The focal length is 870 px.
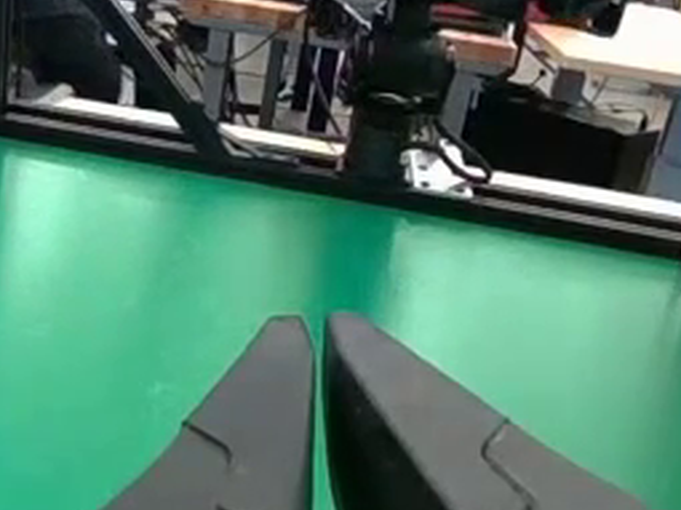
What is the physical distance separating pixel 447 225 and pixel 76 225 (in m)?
0.321

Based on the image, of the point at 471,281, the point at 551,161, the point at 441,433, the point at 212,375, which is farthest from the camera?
the point at 551,161

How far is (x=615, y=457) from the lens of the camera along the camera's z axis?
1.533 feet

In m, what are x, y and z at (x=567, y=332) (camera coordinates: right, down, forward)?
(0.149, 0.051, 0.607)

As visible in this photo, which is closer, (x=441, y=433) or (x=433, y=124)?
(x=441, y=433)

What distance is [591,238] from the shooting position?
795 mm

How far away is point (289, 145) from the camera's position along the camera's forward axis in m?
0.849

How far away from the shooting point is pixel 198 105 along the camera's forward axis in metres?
0.756

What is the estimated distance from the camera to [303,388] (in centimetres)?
8.2

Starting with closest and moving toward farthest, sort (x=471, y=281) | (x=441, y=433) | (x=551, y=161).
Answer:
(x=441, y=433), (x=471, y=281), (x=551, y=161)

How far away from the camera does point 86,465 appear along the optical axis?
372 mm

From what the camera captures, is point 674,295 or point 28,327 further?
point 674,295

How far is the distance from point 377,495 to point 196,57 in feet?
2.389

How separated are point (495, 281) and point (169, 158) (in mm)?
317

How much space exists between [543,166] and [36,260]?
7.920 ft

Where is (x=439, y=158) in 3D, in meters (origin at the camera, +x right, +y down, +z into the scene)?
(0.089, -0.090, 0.821)

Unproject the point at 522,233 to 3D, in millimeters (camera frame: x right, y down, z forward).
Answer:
(156, -19, 786)

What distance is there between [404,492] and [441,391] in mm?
13

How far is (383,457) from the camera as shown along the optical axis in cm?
7.7

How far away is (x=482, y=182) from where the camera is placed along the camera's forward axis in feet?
2.716

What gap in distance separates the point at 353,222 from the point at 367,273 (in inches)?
4.05

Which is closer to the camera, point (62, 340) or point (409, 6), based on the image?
point (62, 340)

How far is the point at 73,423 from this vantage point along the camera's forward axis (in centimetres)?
39.9
